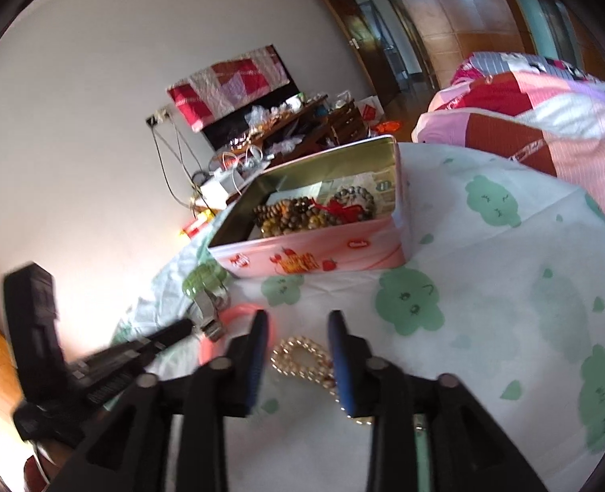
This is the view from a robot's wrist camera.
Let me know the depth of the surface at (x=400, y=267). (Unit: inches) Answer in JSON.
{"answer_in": 6.9}
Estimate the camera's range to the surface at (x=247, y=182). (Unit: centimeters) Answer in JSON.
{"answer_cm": 116.0}
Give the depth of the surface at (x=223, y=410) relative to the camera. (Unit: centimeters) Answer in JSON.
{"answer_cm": 6.0}
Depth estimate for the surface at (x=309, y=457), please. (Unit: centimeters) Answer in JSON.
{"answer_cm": 10.0}
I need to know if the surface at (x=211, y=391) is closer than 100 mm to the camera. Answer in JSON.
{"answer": true}
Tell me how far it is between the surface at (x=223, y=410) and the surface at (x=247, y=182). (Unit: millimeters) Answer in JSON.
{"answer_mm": 1184}
